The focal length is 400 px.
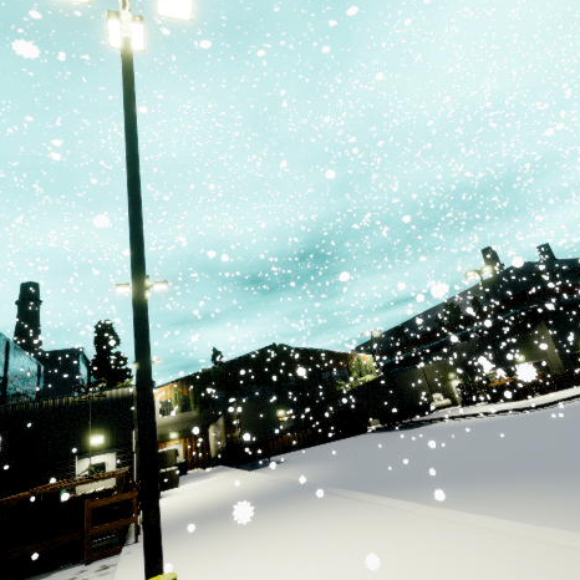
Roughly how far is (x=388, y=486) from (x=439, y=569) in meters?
7.12

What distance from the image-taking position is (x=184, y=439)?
38.5m

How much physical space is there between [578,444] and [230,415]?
20.8 metres

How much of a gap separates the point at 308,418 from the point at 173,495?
1001 inches

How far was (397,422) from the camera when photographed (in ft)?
116

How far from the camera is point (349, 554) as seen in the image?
237 inches

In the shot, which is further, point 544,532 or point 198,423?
point 198,423

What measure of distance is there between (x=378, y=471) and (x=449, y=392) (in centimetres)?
3494

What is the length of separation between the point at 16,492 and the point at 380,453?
15374 millimetres

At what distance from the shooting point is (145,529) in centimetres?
438

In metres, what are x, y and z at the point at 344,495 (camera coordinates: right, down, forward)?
(1.35, 4.97, 10.02)

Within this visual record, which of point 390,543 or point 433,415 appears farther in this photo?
point 433,415

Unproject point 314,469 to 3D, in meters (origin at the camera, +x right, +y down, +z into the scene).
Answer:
(1.16, 8.10, 18.70)

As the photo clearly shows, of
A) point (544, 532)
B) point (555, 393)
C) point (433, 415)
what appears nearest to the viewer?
point (544, 532)

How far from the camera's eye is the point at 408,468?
13.5 meters

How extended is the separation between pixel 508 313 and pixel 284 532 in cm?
3544

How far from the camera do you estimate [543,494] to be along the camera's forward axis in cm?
751

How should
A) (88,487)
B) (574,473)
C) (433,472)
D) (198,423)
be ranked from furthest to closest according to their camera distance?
1. (198,423)
2. (88,487)
3. (433,472)
4. (574,473)

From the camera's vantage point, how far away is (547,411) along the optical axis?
2095 cm

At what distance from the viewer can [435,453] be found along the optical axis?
15361mm

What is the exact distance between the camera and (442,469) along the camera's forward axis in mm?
11993

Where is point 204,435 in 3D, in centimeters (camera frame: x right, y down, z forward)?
(-792, 1354, 3911)

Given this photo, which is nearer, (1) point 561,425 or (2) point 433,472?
(2) point 433,472
